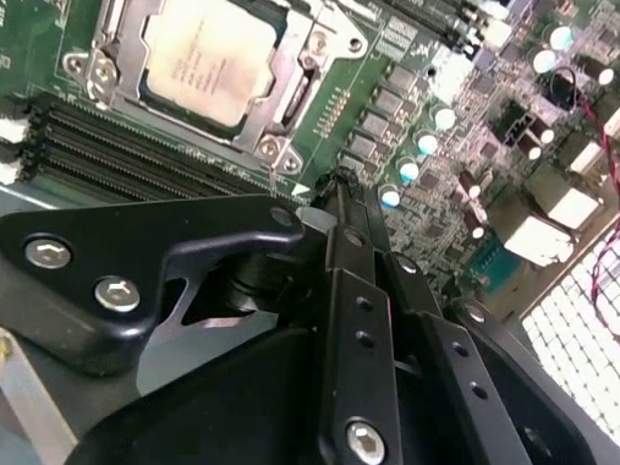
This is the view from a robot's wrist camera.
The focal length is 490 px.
the depth at point <116, 368>? Tell me briefly.
7.3 cm, roughly.
In this picture, how far from the camera is the socket seen at <291, 77>? Tell me briefly.
Looks like 18.7 cm.
Please tell me the depth of the cpu seen at <215, 50> as seen from the camera. Tell me briefly.
Maybe 18.1 cm.
How far off is point <237, 225> from whoever took this picture? Tell me briefly.
Somewhere near 10.5 cm.
I'd like to know which is nearer the camera: point <338, 147> or point <461, 271>. Tell me briefly.
Going with point <338, 147>.
Which is further into the scene, point <448, 285> or point <0, 23>? Answer in a sentence.
Point <448, 285> lies farther out.
If you stretched a string from the socket seen at <291, 77> straight to the cpu seen at <215, 50>, how long would it be? Tell me briefly.
About 3.0 cm apart.
Compute the depth of point <393, 11> in camera coordinates. Tell me briefly.
Roughly 17.8 cm from the viewpoint.
